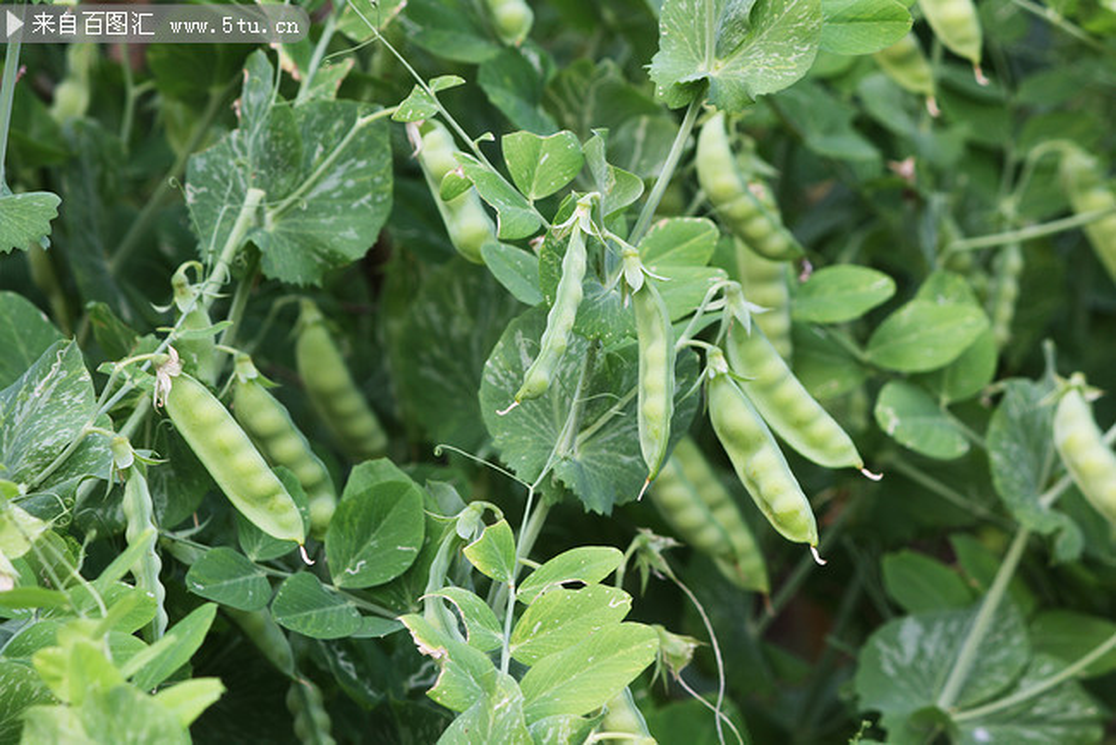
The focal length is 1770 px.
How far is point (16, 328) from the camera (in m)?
0.644
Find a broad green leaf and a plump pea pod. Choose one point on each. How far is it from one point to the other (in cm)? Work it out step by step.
Broad green leaf: at (600, 416), depth ≈ 58.9 cm
Plump pea pod: at (655, 375), depth ≈ 55.0 cm
Difference across the image ≈ 2.1 cm
Depth difference = 58.9 - 55.0 = 3.9 cm
Distance = √(difference across the image² + depth difference²) = √(2.1² + 3.9²) = 4.4 cm
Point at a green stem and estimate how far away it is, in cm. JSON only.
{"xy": [982, 622], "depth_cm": 75.3}
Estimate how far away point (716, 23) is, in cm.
57.5
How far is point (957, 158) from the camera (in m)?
0.924
